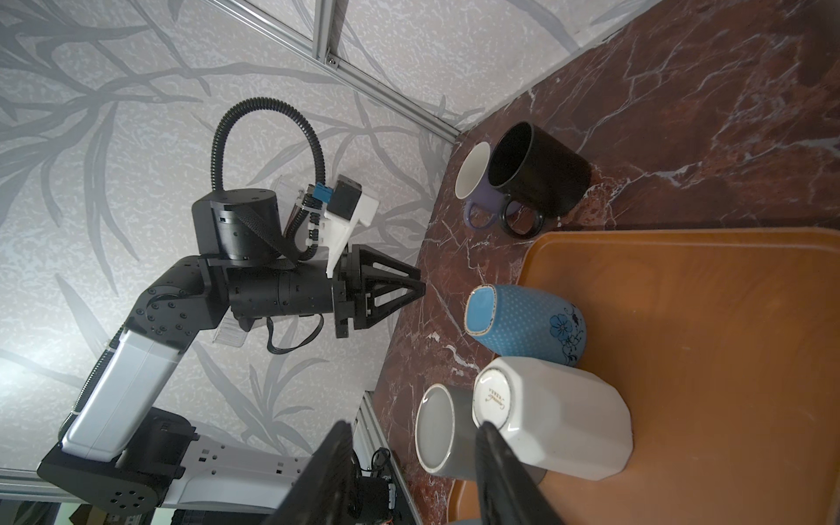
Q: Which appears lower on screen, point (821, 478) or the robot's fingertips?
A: Point (821, 478)
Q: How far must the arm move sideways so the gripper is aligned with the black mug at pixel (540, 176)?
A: Right 15.8 cm
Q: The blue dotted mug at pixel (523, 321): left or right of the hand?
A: Right
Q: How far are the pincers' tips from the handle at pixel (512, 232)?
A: About 37.9 cm
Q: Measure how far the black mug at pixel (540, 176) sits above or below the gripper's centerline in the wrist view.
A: Up 1.9 cm
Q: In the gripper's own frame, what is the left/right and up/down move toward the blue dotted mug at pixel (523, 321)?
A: Right 11.0 cm / down 8.2 cm
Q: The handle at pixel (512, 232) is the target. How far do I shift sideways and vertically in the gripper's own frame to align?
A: Right 15.4 cm / down 6.7 cm
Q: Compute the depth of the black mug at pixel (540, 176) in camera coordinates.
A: About 34.5 cm
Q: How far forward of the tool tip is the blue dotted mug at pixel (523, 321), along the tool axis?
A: About 16.2 cm
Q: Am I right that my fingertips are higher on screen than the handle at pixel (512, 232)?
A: No
